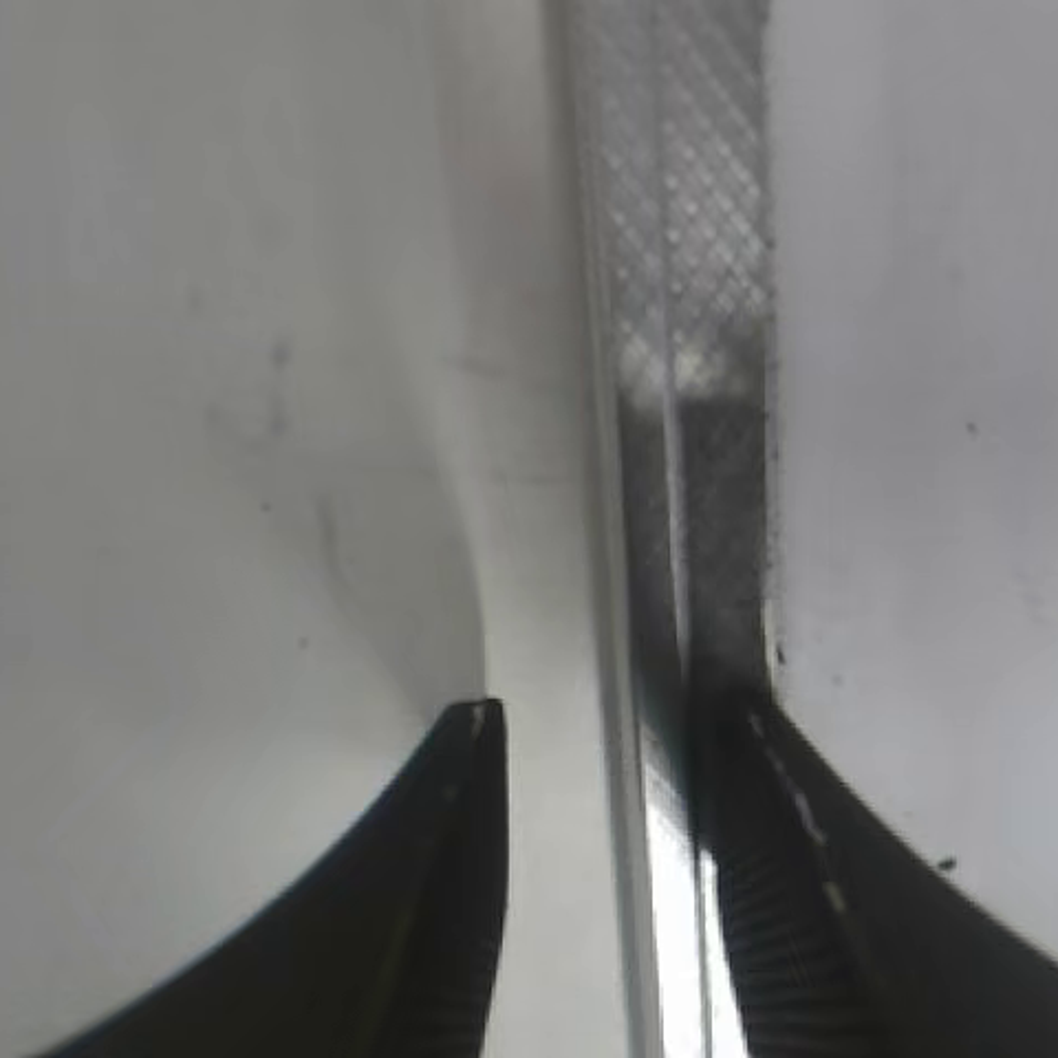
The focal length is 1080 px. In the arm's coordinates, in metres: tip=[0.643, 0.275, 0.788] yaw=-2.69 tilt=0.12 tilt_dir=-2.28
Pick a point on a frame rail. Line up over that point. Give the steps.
Frame rail: at (686, 331)
Spot straight below the gripper: (587, 751)
Error right in the picture ≈ 0.009 m
Error up in the picture ≈ 0.051 m
Picture right, in the arm's axes = (cos(yaw), sin(yaw)) = (cos(-2.69), sin(-2.69)) = (-0.900, -0.436)
Picture up, in the arm's axes = (-sin(yaw), cos(yaw)) = (0.436, -0.900)
Move = error right · picture right + error up · picture up = 0.009 · (-0.900, -0.436) + 0.051 · (0.436, -0.900) = (0.014, -0.050) m
Goal = tip + move = (0.643, 0.275) + (0.014, -0.050) = (0.657, 0.225) m
Length of the move = √(0.014² + (-0.050)²) = 0.052 m
Lined up to begin with (within 0.02 m)? 0.052 ≥ 0.02, so no
